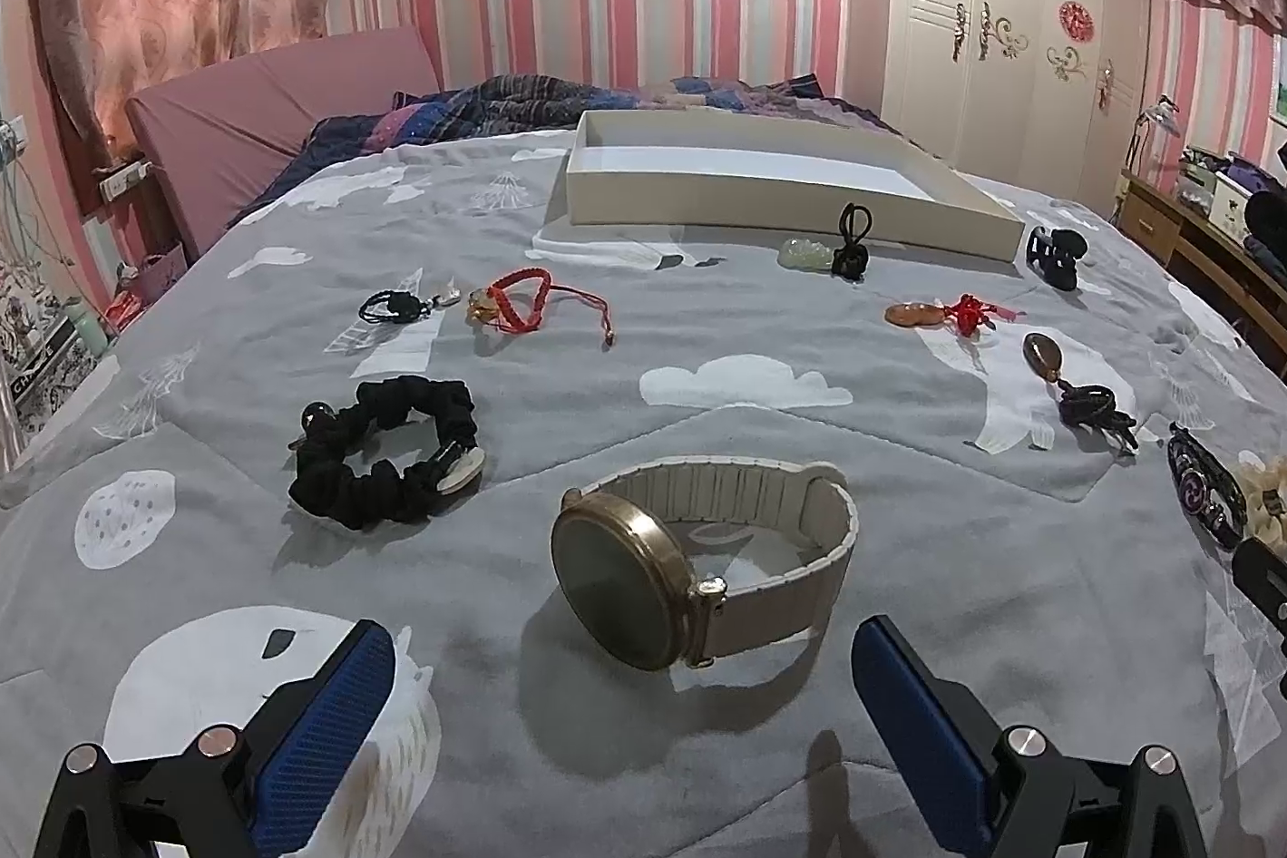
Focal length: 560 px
Suppose the right side of the image were blacked out. Would the black scrunchie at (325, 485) be hidden?
A. yes
B. no
B. no
So that the arms' paths don't cross, which object should the right-hand arm in the image handle, the watch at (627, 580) or the black scrunchie?
A. the watch
B. the black scrunchie
A. the watch
